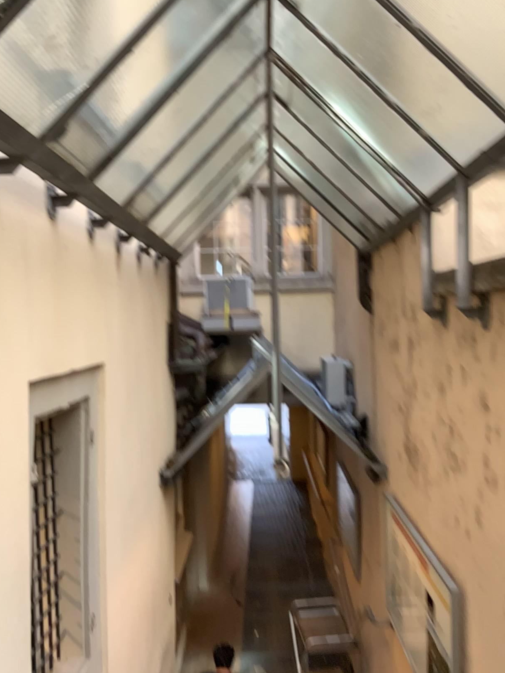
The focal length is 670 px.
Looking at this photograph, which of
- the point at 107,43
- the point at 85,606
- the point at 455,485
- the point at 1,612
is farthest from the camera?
the point at 85,606

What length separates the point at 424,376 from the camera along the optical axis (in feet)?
12.3

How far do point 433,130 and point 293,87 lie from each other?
1078 millimetres

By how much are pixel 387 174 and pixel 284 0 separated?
3.44 ft

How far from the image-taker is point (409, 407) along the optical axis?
162 inches

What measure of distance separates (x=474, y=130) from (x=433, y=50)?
353mm

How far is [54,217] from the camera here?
2.79m

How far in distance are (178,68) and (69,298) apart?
1109mm

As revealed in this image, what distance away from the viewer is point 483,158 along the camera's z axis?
2.40 meters

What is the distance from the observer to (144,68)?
7.63 feet

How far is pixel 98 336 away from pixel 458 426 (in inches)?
73.3

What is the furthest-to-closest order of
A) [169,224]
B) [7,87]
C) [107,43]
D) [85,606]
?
[169,224] → [85,606] → [107,43] → [7,87]

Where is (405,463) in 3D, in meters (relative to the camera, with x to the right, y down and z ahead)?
(0.97, 0.80, 4.18)

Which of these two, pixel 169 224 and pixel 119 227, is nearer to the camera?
pixel 119 227

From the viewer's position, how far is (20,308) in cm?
240

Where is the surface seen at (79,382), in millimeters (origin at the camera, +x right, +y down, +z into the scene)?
(-893, 239, 3445)

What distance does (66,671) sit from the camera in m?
3.22

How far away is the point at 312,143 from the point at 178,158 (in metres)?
0.98

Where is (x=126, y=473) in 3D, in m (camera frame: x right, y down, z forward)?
(-0.79, 0.86, 4.18)

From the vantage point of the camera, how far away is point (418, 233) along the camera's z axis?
353cm

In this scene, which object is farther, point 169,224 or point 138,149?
point 169,224

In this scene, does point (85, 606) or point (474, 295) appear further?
point (85, 606)

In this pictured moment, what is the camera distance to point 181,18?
7.36ft
